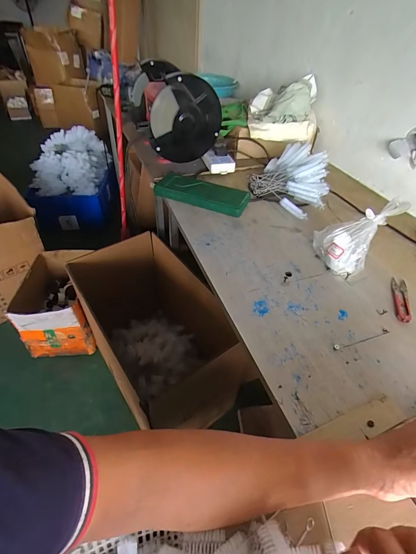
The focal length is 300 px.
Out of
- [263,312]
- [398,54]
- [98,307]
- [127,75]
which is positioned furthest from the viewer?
[127,75]

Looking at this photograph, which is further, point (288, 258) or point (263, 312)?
point (288, 258)

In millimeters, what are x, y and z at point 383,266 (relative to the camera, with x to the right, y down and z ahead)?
(378, -23, 638)

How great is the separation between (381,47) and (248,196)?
0.572 m

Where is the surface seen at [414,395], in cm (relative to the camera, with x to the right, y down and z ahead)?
(30.0, 17.2, 43.0)

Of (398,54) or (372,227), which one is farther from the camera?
(398,54)

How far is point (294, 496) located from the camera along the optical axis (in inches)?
11.62

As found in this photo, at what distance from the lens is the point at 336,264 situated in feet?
2.006

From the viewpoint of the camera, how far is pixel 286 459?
294 mm

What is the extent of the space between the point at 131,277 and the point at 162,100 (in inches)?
23.30

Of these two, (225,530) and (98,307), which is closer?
(225,530)

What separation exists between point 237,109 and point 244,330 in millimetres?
869

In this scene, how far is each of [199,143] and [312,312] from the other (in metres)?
0.691

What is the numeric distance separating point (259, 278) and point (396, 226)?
445 millimetres

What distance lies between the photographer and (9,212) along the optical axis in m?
1.475

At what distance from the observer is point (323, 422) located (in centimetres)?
38.9

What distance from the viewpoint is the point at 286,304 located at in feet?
1.802

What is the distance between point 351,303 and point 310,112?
756 mm

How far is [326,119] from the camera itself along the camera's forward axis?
1030mm

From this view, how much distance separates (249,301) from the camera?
0.551 meters

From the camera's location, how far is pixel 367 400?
0.415 m

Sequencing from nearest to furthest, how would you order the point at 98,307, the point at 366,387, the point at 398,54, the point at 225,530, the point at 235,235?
the point at 225,530 < the point at 366,387 < the point at 235,235 < the point at 398,54 < the point at 98,307

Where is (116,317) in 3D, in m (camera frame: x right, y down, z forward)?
(-0.377, 0.167, 1.218)
